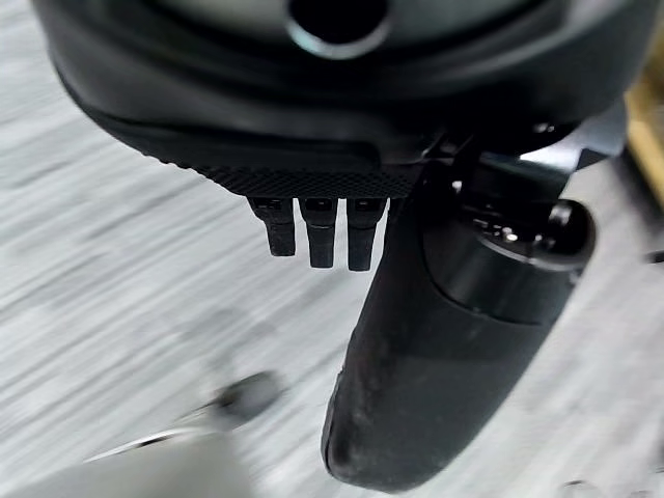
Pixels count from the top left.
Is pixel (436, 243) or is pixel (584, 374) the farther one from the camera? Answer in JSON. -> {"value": "pixel (584, 374)"}
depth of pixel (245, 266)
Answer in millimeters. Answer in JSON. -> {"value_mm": 615}
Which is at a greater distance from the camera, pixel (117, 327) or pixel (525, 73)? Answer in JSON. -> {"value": "pixel (117, 327)"}
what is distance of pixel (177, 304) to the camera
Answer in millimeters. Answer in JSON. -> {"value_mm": 566}
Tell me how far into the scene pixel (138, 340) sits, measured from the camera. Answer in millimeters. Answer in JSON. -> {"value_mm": 534}
